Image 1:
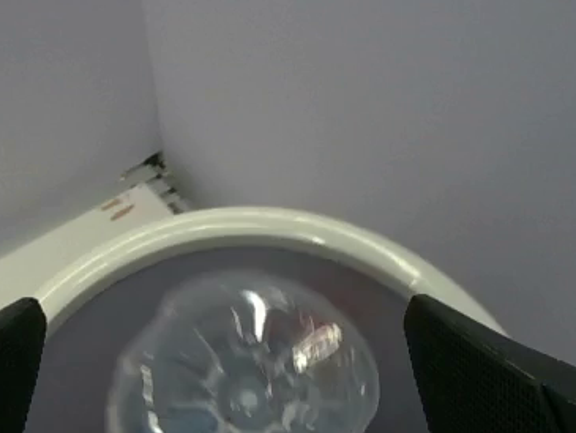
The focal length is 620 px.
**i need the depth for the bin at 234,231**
Around 31.9 cm

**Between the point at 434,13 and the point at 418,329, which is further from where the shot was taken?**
The point at 434,13

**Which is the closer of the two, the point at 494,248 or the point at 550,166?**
The point at 550,166

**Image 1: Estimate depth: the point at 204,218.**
Around 32.2 cm

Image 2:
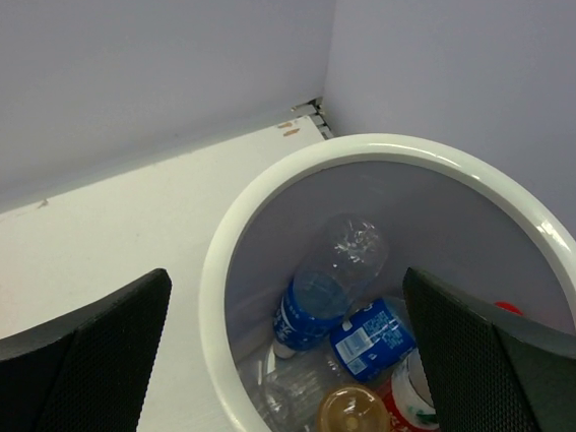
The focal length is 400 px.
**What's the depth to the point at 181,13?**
Around 50.6 cm

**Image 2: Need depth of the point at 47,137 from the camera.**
Around 55.5 cm

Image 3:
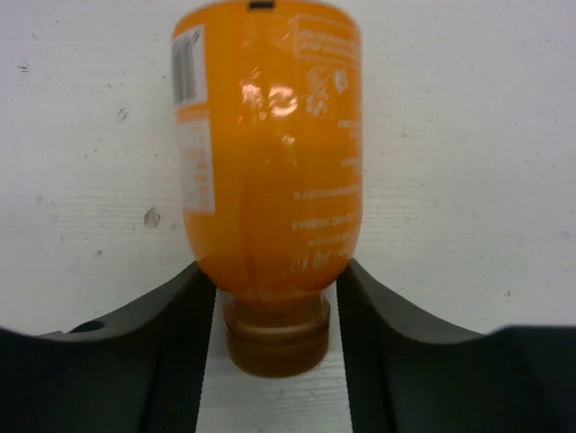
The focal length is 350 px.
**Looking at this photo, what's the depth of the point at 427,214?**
Around 16.3 cm

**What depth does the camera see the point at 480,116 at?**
Around 16.7 cm

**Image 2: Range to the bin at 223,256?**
Around 25.1 cm

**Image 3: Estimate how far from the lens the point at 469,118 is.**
Around 16.6 cm

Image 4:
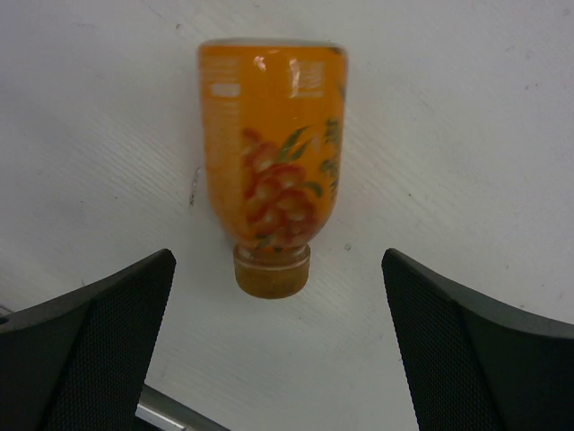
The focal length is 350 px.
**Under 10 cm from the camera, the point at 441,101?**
No

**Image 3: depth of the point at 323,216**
Around 10.5 cm

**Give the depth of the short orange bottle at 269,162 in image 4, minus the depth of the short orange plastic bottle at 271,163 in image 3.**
4.4 cm

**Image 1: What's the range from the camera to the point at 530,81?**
Around 32.6 cm

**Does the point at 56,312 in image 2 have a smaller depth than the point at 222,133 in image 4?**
No

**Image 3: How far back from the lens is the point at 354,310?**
Around 10.6 cm

